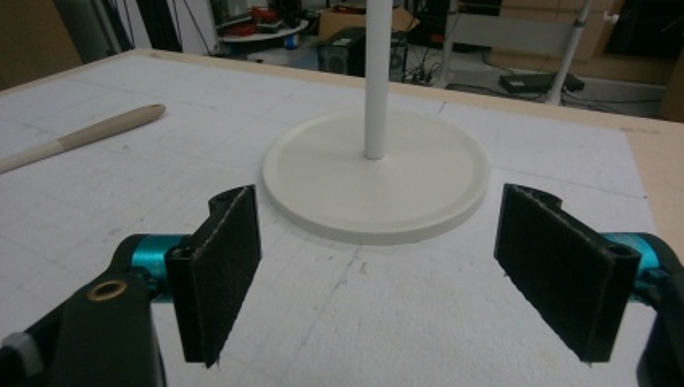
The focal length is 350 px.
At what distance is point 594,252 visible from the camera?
0.067 metres

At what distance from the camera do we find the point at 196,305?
0.066 m

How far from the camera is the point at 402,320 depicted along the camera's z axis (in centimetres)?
21.0

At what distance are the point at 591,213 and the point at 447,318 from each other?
0.539 feet

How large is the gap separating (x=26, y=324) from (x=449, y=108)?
43.8 centimetres

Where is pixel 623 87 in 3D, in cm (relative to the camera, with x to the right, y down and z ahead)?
(171.9, -64.2, 212.3)

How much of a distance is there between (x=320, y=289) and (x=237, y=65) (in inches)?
19.38

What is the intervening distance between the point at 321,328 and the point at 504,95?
2204 millimetres

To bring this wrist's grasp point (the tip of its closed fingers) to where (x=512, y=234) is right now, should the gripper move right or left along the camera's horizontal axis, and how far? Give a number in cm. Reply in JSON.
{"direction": "right", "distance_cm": 3.8}

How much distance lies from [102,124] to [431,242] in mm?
383

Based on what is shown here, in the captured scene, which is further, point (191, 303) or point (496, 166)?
point (496, 166)

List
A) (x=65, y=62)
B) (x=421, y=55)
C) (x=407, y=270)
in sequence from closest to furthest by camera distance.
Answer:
1. (x=407, y=270)
2. (x=65, y=62)
3. (x=421, y=55)

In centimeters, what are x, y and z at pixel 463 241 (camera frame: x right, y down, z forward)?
(9.0, 3.6, 25.9)

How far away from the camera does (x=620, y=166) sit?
331 millimetres

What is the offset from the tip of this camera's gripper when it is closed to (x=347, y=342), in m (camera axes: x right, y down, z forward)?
(-0.005, 0.079, 0.087)

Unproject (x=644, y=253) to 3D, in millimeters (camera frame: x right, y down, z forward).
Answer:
(62, 13, 72)

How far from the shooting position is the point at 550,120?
0.408 meters

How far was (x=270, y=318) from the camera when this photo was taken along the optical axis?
213mm

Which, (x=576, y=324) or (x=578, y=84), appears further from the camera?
(x=578, y=84)

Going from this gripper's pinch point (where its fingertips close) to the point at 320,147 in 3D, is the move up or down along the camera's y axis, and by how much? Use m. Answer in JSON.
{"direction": "up", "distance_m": 0.051}

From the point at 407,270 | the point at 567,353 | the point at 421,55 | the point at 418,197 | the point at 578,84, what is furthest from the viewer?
the point at 421,55

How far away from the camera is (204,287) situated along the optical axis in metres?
0.068

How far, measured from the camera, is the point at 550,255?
8.0cm

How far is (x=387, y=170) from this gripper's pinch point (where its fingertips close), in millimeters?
206

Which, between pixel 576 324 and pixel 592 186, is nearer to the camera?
pixel 576 324

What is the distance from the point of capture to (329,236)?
0.863 ft

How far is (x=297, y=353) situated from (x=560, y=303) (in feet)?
0.504
